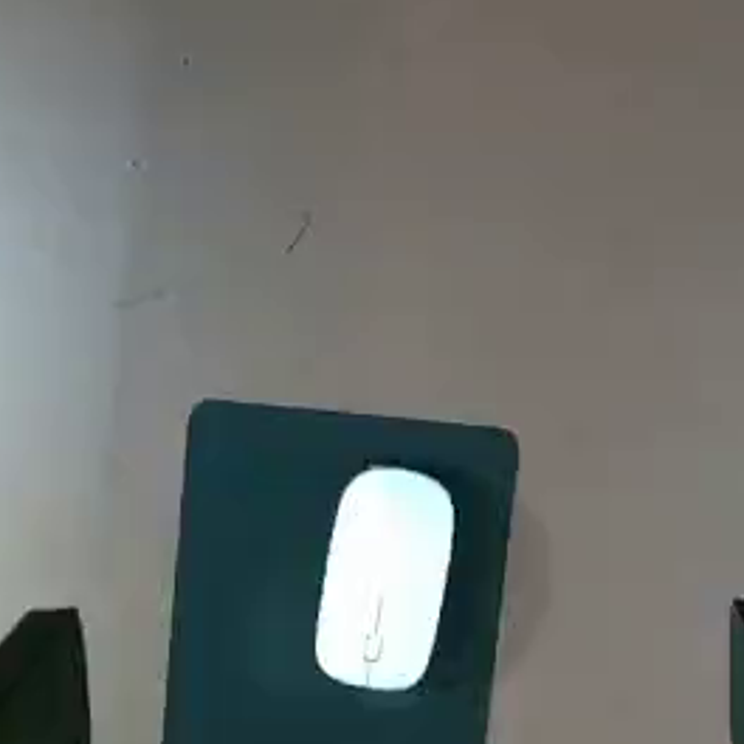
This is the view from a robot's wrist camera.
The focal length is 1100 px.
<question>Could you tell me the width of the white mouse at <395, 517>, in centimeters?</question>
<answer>6</answer>
